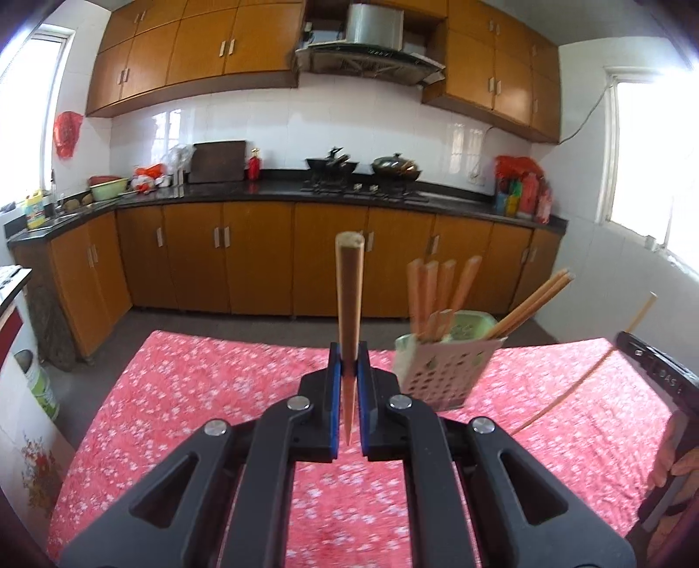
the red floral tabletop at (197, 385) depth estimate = 35.1 centimeters
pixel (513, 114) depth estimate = 133.6 centimeters
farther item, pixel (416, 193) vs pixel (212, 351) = Pixel (416, 193)
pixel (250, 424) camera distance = 7.1 centimeters
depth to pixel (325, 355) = 46.2 centimeters
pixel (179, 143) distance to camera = 150.7 centimeters
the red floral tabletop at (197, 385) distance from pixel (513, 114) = 218.9 centimeters
